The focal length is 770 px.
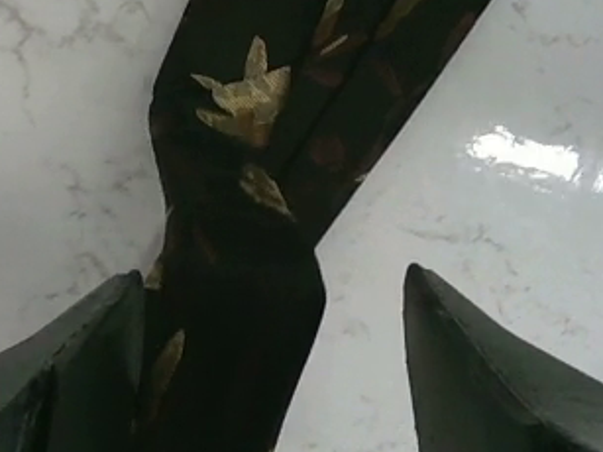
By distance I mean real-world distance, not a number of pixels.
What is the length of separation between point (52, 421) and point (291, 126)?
121mm

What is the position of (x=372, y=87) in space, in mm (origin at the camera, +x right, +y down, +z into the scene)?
(18, -35, 196)

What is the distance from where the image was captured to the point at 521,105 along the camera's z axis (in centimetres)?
21.0

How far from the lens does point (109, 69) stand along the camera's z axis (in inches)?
8.13

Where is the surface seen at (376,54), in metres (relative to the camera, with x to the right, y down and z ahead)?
(0.019, -0.043, 0.193)

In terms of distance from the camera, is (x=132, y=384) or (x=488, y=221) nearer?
(x=132, y=384)

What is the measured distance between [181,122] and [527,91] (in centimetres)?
9.3

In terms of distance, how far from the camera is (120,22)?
7.97 inches

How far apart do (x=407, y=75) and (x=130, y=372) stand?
0.347 feet

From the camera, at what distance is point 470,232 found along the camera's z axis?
0.221 m

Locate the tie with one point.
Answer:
[289, 93]

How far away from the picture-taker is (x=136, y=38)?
20.4 cm

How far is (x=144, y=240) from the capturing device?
0.222 m

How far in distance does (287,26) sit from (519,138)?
2.82 inches

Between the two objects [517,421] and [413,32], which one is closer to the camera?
[517,421]

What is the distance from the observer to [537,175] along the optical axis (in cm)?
21.6

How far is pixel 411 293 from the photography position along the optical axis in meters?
0.150
